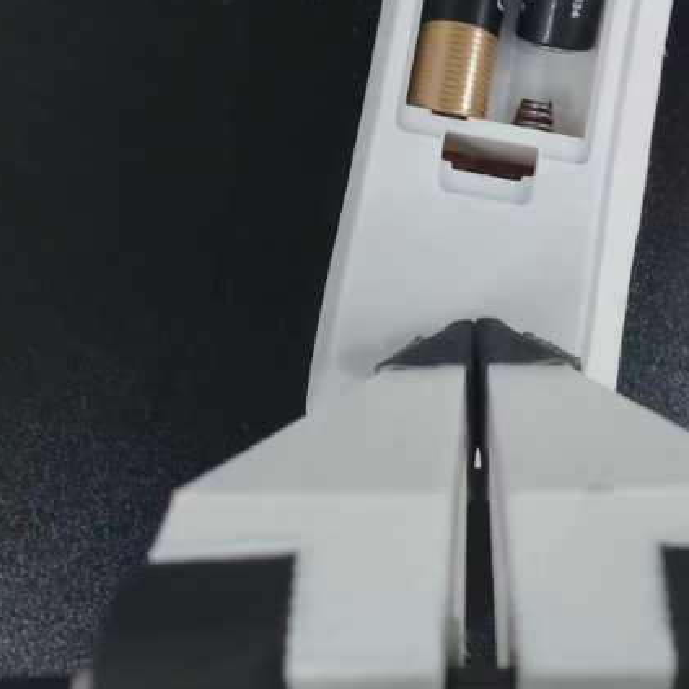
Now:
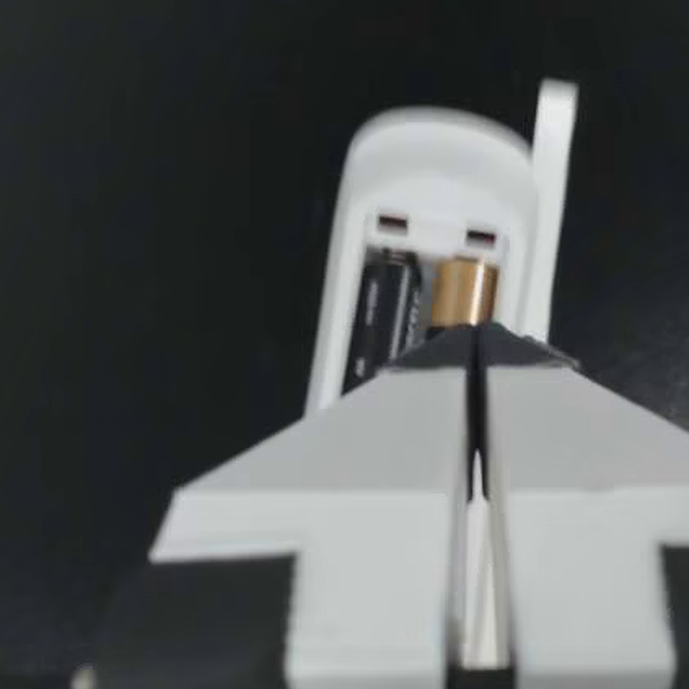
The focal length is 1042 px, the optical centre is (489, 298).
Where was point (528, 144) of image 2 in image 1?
out of view
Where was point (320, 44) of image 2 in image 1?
out of view
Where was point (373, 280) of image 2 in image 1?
out of view
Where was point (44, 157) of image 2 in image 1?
out of view
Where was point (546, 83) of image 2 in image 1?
out of view
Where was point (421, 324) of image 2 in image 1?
out of view
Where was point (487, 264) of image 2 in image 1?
out of view
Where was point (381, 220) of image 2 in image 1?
out of view
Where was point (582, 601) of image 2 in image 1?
on the gripper
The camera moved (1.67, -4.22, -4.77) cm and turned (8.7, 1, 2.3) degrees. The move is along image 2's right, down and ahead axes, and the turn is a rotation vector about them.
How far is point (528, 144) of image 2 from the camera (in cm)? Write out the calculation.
Same point in image 1: out of view, so can't triangulate
Estimated depth ≈ 26.5 cm
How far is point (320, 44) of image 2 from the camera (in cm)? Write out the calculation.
Same point in image 1: out of view, so can't triangulate
Estimated depth ≈ 26.6 cm
